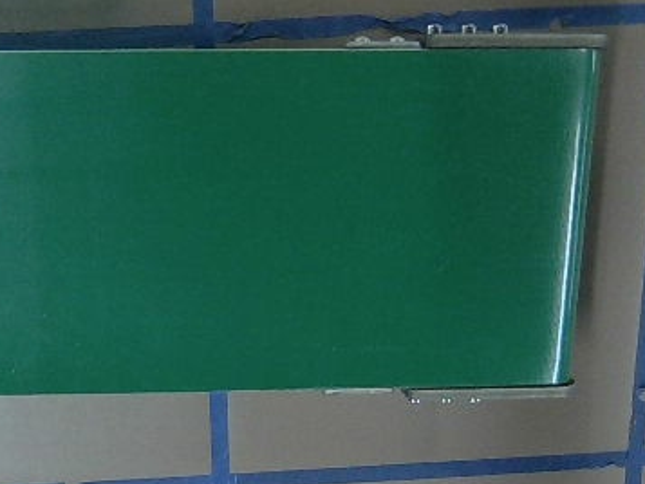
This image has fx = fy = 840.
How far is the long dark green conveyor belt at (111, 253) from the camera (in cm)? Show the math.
Real size: about 14.6 cm
Opposite edges: (109, 53), (114, 391)
Size in the image = sqrt((114 - 109)^2 + (391 - 53)^2) = 338 px
Depth = focal length * real size / size in the image = 840 * 14.6 / 338 = 36.3 cm
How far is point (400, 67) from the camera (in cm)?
35.4
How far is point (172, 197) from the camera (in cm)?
36.6
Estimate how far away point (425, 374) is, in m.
0.387
